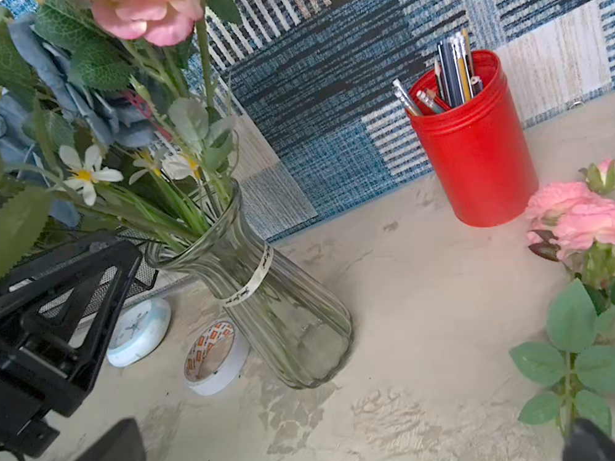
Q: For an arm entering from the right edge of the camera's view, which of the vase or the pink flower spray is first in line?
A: The pink flower spray.
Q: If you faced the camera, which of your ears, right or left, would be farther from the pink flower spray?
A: Right.
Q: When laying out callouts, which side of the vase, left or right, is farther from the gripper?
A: Left.
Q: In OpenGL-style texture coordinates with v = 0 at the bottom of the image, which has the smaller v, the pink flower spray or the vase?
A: The vase.
